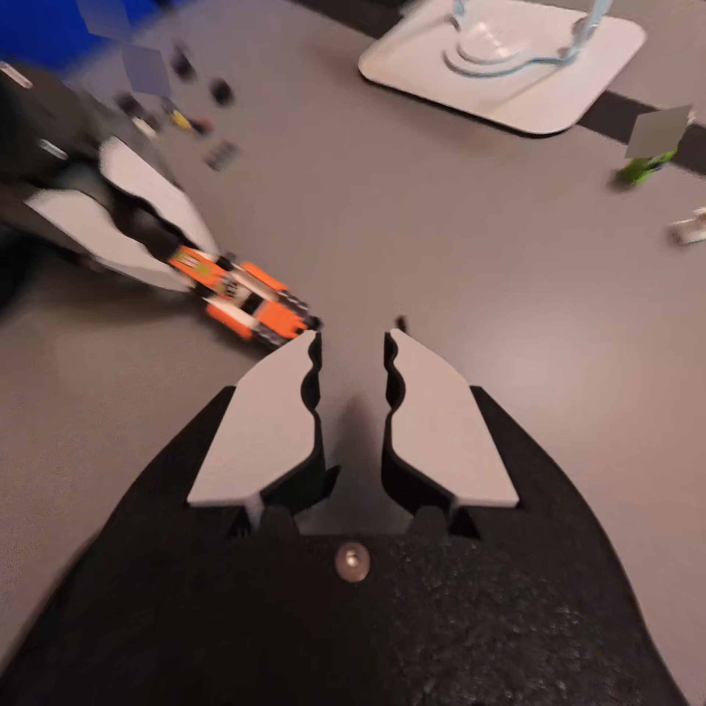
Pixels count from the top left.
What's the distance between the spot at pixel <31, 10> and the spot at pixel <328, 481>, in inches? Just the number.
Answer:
26.6
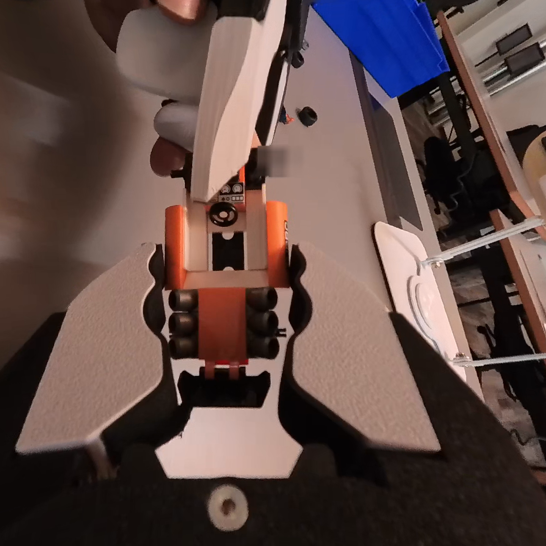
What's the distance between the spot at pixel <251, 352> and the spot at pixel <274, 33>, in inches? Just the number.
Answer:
4.4
